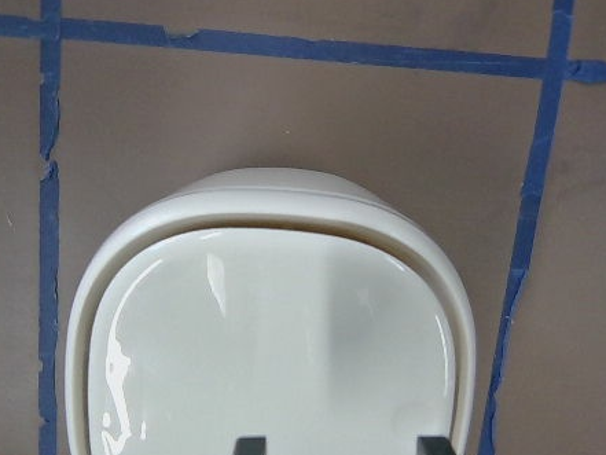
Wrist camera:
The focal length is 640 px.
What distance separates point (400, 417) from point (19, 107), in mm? 235 mm.
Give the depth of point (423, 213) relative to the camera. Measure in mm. 322 mm.
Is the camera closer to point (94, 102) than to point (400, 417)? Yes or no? No.
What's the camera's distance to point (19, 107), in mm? 310 mm.
